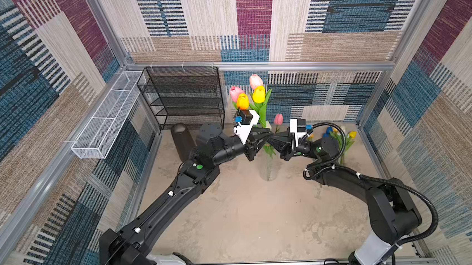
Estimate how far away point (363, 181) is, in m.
0.55
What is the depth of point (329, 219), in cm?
89.4
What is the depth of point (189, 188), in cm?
49.8
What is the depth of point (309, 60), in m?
0.98
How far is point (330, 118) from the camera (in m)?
1.28
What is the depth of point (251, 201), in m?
0.94
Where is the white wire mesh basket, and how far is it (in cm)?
(94, 139), 71.3 cm
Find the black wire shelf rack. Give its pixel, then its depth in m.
(191, 97), 1.130 m
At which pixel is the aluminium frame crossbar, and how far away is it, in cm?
(386, 66), 99.2 cm
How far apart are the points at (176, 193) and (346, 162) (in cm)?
87.7
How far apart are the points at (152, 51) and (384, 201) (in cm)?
100.8
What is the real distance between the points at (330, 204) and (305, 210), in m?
0.12
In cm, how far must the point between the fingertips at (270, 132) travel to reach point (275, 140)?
4.6
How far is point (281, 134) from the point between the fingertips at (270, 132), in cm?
5.3
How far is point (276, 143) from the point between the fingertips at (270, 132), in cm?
8.4
